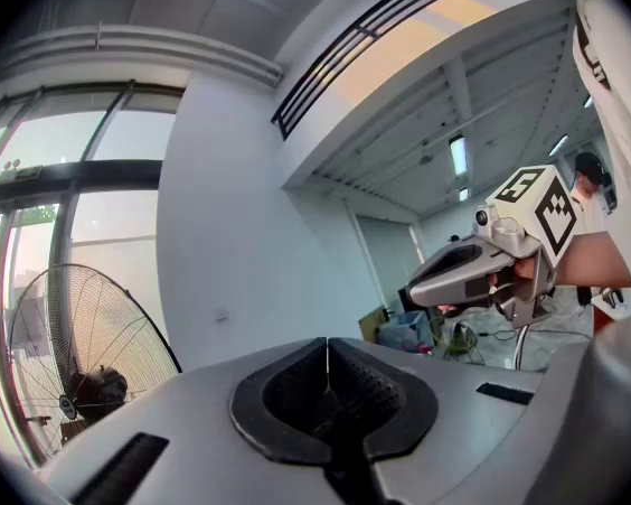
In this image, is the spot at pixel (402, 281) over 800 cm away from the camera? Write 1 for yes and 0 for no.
0
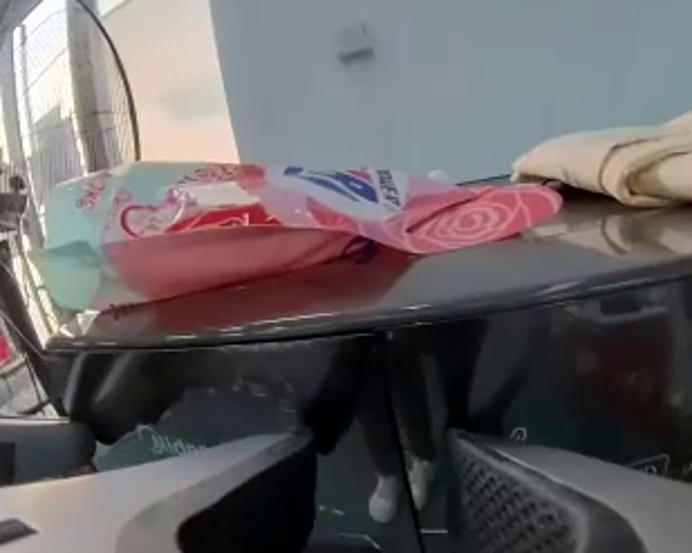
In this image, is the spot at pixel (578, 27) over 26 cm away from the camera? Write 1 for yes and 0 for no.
1
